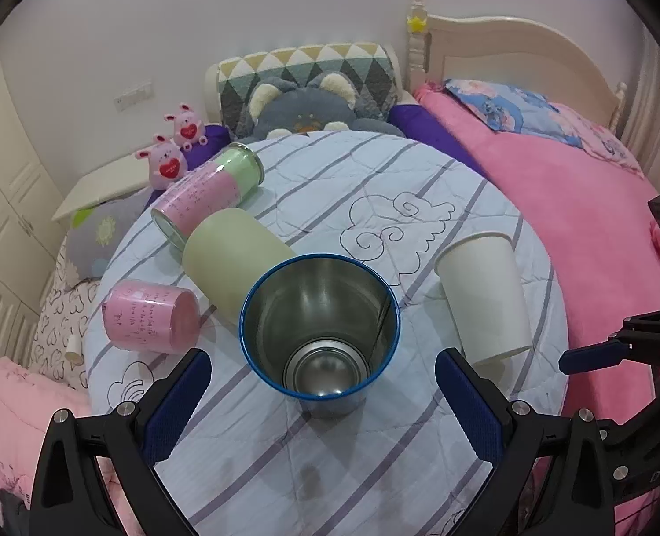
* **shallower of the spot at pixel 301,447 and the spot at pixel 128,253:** the spot at pixel 301,447
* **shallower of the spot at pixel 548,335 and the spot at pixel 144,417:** the spot at pixel 144,417
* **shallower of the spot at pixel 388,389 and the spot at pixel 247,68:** the spot at pixel 388,389
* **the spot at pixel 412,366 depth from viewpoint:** 19.4 centimetres
